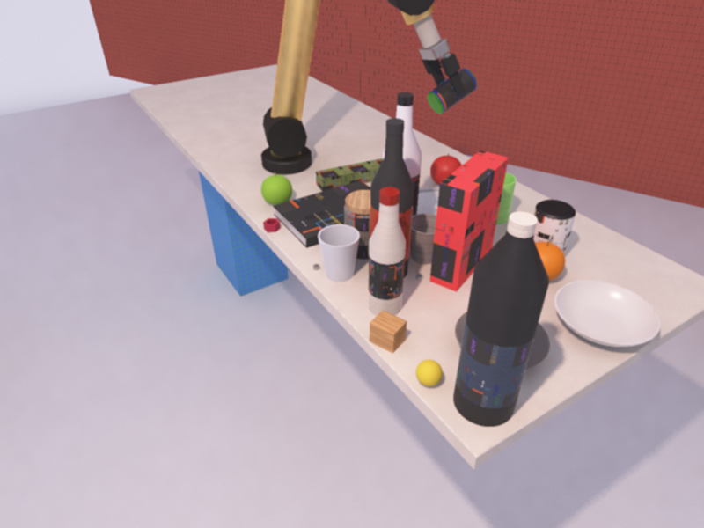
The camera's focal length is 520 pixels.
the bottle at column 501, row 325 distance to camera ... 0.62 m.
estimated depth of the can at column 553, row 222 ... 0.98 m.
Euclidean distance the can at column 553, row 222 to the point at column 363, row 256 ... 0.37 m.
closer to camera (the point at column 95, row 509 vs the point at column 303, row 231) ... The point at column 303, row 231.
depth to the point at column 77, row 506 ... 1.61 m.
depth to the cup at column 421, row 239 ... 1.00 m.
